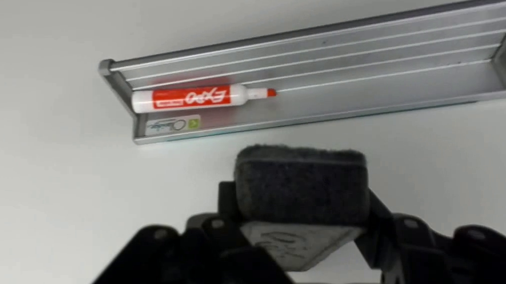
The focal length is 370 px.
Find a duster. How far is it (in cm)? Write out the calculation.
Position in the image: (300, 190)
Opposite edges: (238, 208), (369, 208)
Apparent size = 369 - 238 = 131 px
Physical size ~ 4.6 cm
Distance = focal length * physical size / apparent size = 370 * 4.6 / 131 = 13.0 cm
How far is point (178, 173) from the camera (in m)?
0.306
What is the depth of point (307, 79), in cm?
29.7
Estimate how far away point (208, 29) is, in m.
0.388
